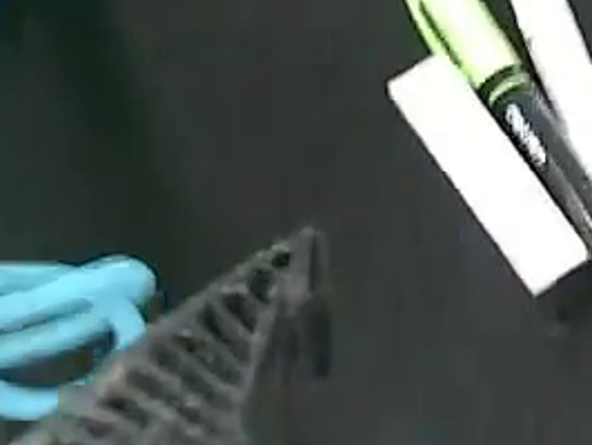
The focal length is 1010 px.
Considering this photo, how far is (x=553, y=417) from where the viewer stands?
0.794 ft

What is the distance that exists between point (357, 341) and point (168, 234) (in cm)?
5.5

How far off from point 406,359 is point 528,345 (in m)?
0.03

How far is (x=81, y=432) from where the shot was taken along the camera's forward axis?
100 millimetres

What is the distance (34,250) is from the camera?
0.27 m

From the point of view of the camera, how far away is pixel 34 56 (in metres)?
0.27

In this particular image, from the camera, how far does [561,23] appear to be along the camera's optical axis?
0.808ft

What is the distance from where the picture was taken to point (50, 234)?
0.868 feet

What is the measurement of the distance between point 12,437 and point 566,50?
0.17m

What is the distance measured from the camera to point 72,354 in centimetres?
25.8

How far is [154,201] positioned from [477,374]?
0.09 metres

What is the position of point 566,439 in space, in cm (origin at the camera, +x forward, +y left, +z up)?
(24.1, -6.4, -5.1)

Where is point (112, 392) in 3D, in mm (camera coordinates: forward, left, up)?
(104, 18, -17)

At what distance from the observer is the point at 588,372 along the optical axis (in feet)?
0.79

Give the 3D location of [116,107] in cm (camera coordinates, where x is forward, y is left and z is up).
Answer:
(26.6, 4.6, 3.0)

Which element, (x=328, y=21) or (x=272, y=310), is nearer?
(x=272, y=310)

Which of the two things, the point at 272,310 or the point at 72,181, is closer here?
the point at 272,310

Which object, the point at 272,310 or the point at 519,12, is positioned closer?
the point at 272,310

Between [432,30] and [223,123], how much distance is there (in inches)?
2.33

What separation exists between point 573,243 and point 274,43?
92 mm

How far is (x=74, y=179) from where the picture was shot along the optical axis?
26.6cm
